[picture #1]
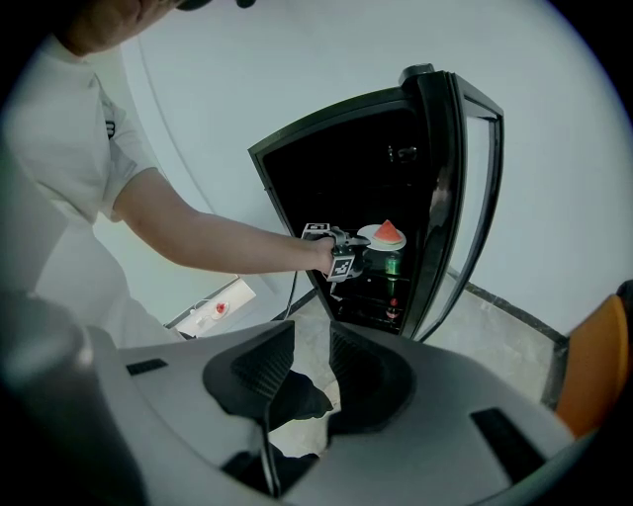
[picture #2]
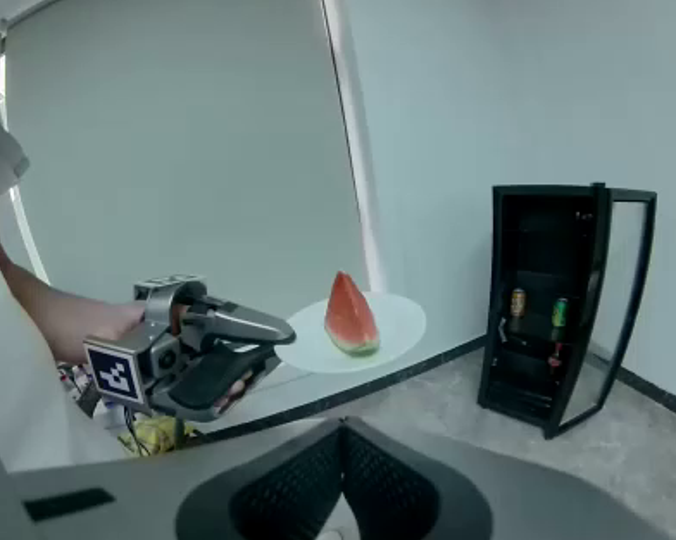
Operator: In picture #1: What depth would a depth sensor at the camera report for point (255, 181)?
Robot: Around 664 millimetres.
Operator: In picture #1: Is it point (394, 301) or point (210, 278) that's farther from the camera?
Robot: Looks like point (210, 278).
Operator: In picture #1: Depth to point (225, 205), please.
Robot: Looks like 627 millimetres.
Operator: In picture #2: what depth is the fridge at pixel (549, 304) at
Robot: Close to 964 millimetres.
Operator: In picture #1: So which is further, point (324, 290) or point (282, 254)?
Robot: It would be point (324, 290).
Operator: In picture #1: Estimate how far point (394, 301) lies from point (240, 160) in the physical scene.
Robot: Roughly 919 millimetres.
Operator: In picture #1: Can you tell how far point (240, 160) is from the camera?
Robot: Close to 588 millimetres.
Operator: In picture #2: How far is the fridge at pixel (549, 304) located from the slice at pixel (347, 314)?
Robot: roughly 1211 millimetres
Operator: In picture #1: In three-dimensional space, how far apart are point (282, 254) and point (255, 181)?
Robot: approx 589 millimetres
